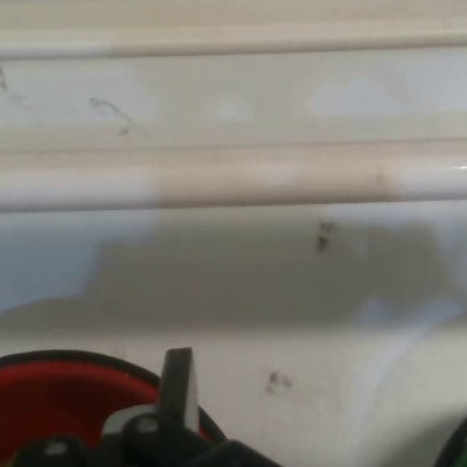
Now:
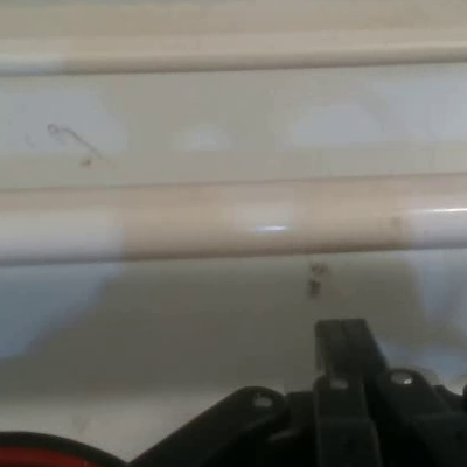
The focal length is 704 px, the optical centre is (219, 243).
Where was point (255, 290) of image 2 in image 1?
[271, 244]
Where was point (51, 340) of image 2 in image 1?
[94, 285]
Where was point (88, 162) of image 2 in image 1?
[125, 132]
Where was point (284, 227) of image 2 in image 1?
[287, 179]
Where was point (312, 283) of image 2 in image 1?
[320, 239]
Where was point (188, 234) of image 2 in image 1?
[209, 184]
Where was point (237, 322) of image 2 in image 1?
[255, 272]
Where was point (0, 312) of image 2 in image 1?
[50, 260]
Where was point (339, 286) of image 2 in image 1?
[345, 242]
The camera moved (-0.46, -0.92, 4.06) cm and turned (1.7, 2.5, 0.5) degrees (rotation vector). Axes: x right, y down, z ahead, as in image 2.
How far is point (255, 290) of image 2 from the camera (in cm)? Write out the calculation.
Same point in image 1: (271, 244)
Lens distortion: small
With the camera's turn undone = (271, 244) rotated by (-1.7, -2.5, -0.5) degrees = (240, 265)
Parallax in y = 265 - 290 = -25 px
Pixels from centre = 265 - 243 = 22 px
Depth = (focal length × move down - pixels from centre × move ahead) / parallax = (704 × (-0.92) - 22 × 4.06) / (-25) = (-647.68 - 89.32) / (-25) = -737 / (-25) = 29.5 cm
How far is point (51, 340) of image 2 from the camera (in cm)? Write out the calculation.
Same point in image 1: (94, 285)
Lens distortion: small
With the camera's turn undone = (94, 285) rotated by (-1.7, -2.5, -0.5) degrees = (62, 308)
Parallax in y = 308 - 340 = -32 px
Pixels from centre = 308 - 243 = 65 px
Depth = (focal length × move down - pixels from centre × move ahead) / parallax = (704 × (-0.92) - 65 × 4.06) / (-32) = (-647.68 - 263.9) / (-32) = -911.58 / (-32) = 28.5 cm
